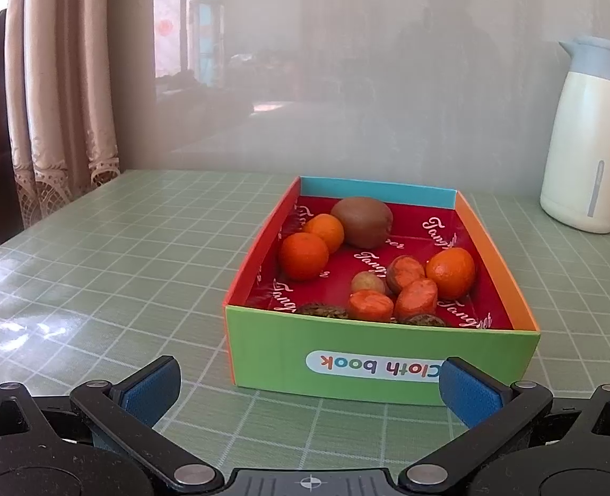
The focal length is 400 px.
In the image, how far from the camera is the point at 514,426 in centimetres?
7.0

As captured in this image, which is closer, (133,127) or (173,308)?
(173,308)

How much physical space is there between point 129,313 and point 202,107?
468 millimetres

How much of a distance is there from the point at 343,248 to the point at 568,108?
1.202ft

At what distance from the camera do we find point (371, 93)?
1.886 feet

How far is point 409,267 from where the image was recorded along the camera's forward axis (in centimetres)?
29.6

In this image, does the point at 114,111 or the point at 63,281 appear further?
the point at 114,111

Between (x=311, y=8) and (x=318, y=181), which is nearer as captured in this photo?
(x=318, y=181)

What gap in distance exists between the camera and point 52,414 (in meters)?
0.077

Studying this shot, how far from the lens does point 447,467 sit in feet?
0.197

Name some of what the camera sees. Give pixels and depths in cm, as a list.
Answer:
- brown kiwi (362, 222): 36.5 cm
- colourful cardboard box (381, 355): 19.1 cm
- small tan fruit (367, 282): 28.6 cm

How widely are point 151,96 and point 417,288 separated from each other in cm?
60.7

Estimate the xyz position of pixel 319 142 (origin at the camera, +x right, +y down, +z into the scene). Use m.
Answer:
(0.022, -0.170, 0.626)

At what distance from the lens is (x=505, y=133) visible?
54.4cm

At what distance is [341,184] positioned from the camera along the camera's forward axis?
400 millimetres

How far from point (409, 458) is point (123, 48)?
77.1cm

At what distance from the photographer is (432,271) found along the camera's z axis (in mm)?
294

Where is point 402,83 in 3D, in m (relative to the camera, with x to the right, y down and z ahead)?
(0.148, -0.251, 0.556)
